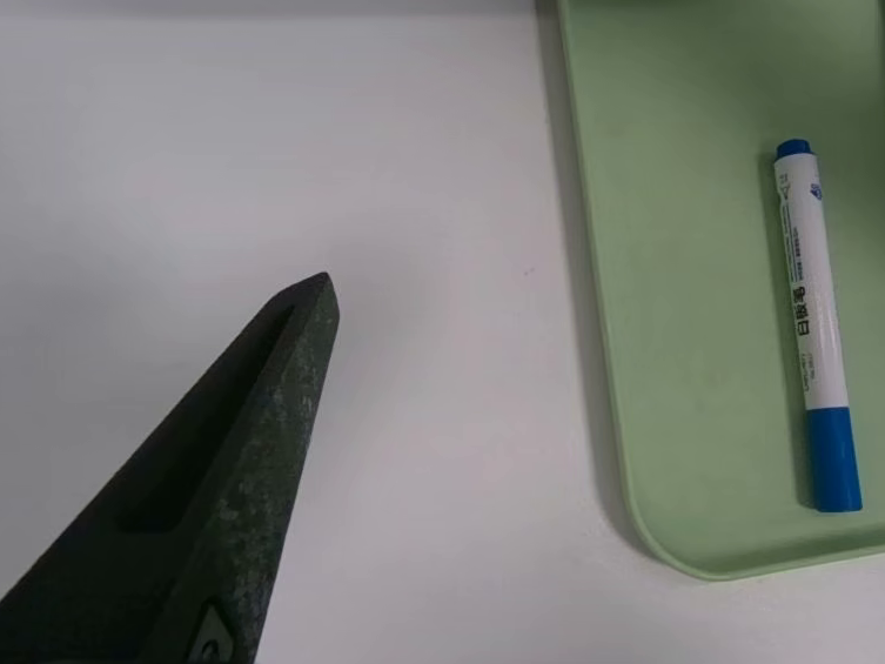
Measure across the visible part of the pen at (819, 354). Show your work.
Physical size: about 14.3 cm
Edge pixels: (794, 139), (838, 511)
Size in pixels = sqrt((838 - 794)^2 + (511 - 139)^2) = 375 px
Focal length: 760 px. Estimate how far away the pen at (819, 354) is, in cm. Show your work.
Distance from the camera = focal length * physical size / size in pixels = 760 * 14.3 / 375 = 29.0 cm
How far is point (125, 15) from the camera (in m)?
0.27
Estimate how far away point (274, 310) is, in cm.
11.1
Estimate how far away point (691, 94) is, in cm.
31.1
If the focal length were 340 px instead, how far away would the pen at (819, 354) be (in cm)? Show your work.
Distance from the camera = focal length * physical size / size in pixels = 340 * 14.3 / 375 = 13.0 cm
